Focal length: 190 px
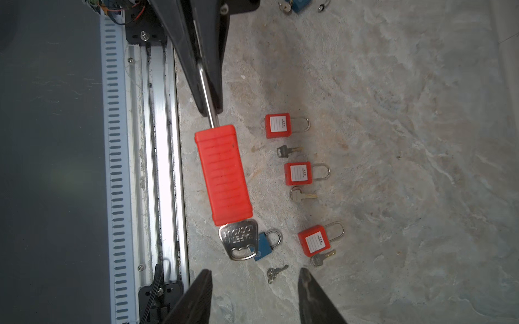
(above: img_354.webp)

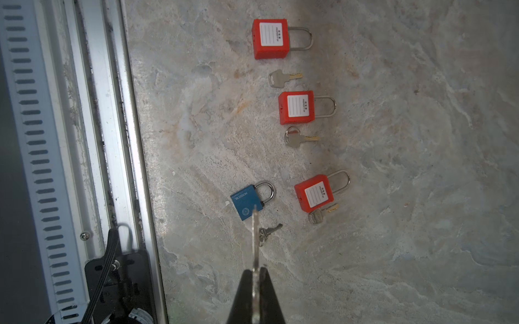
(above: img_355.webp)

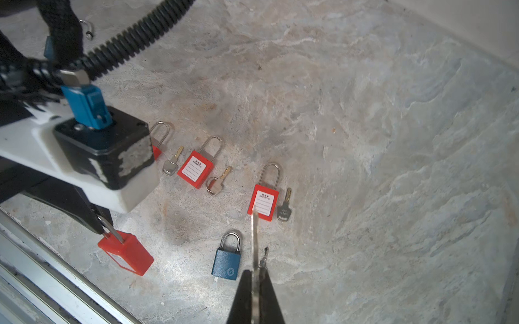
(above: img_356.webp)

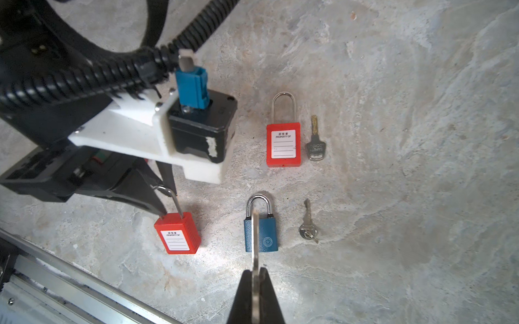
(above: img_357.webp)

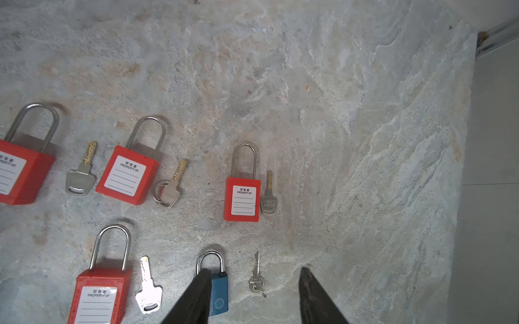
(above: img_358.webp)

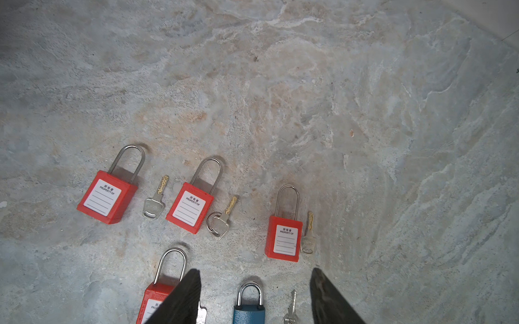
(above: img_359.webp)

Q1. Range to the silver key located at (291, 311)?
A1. 8.9 inches

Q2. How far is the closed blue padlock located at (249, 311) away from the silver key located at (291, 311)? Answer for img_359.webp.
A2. 2.3 inches

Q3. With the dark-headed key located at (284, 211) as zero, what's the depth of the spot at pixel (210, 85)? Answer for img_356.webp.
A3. 2.0 inches

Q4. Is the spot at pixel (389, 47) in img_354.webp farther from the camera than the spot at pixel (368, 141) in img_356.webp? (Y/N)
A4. Y

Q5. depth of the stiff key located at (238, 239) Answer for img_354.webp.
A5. 4.0 inches

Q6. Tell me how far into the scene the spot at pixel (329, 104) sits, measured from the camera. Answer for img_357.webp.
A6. 9.3 inches

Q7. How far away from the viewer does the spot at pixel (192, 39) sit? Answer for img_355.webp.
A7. 10.1 inches

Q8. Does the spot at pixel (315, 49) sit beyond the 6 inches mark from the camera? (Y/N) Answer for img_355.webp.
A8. Y

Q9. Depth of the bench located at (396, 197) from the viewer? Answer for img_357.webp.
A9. 8.1 inches

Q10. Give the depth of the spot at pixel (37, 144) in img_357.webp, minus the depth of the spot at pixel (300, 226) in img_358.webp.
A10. -5.5 inches

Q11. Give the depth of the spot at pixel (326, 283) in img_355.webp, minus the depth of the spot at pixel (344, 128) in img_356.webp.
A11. -2.1 inches

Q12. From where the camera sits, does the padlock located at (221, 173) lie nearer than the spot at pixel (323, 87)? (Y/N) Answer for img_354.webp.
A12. Y

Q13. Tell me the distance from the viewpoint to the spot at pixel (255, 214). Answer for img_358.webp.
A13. 8.2 inches

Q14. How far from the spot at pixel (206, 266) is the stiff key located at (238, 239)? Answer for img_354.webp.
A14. 10.8 inches

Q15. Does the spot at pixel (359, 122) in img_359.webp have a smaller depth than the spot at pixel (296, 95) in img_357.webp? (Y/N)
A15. N

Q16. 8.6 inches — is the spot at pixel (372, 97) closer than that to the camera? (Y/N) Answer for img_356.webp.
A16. N

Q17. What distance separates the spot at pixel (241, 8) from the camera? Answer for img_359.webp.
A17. 11.8 inches

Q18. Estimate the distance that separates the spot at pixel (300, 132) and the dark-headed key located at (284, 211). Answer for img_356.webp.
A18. 5.2 inches

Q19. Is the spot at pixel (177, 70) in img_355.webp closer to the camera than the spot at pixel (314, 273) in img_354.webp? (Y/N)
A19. Y

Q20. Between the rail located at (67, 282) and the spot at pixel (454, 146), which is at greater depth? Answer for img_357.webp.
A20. the rail located at (67, 282)

